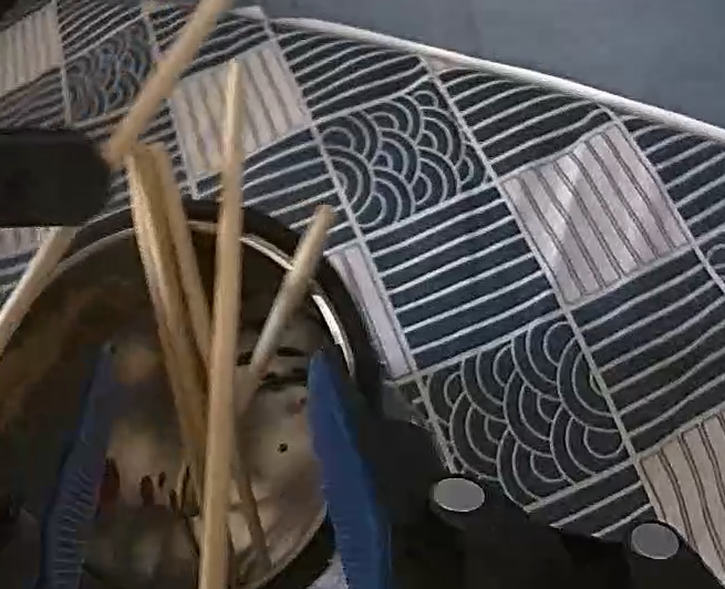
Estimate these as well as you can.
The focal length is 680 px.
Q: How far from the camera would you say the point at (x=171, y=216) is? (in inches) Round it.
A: approximately 6 in
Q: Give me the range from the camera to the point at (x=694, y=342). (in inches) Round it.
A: approximately 11 in
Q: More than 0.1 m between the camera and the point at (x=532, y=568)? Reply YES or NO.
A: NO
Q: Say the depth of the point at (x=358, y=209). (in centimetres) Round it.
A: approximately 35 cm
